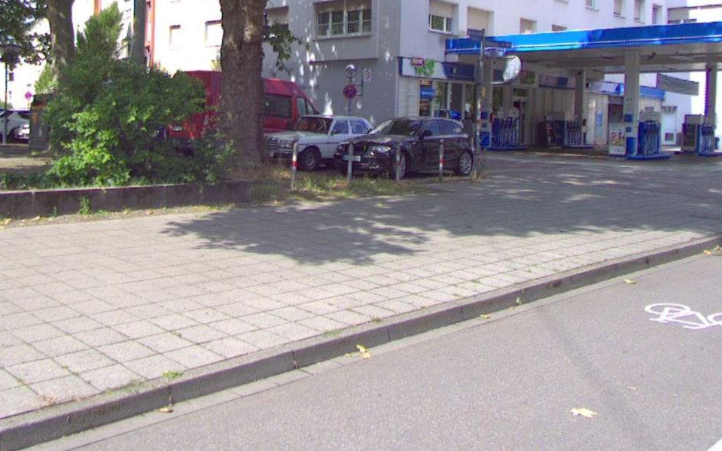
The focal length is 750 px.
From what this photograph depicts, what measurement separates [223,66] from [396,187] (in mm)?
4121

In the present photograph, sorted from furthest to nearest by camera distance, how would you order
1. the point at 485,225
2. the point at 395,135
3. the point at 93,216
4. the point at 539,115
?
the point at 539,115 → the point at 395,135 → the point at 485,225 → the point at 93,216

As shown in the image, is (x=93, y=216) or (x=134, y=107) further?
(x=134, y=107)

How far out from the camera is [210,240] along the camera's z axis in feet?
26.6

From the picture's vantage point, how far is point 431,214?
445 inches

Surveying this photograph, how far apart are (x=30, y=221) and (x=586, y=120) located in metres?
40.2

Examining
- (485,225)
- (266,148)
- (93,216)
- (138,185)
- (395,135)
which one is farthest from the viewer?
(395,135)

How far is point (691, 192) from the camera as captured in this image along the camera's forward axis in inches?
696

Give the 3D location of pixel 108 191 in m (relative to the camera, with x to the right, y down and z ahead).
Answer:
(-3.28, -0.39, 9.43)

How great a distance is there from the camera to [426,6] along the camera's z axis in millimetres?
32984

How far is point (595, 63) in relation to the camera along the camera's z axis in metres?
41.3

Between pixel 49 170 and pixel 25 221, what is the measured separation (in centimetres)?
170

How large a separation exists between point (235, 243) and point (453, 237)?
9.49 ft

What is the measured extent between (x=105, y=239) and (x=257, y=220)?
2.43m

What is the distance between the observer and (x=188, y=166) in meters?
10.6

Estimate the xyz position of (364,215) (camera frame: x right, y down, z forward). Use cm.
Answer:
(3, -13, 1060)

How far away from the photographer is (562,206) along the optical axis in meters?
13.6

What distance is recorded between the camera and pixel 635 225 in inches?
466

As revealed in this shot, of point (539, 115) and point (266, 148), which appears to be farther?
point (539, 115)

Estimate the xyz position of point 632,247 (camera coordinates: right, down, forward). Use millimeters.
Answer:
(3149, 201, 9841)

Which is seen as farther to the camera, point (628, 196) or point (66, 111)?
point (628, 196)

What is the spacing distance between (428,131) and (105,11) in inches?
1429

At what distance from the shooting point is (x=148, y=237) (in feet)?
26.2
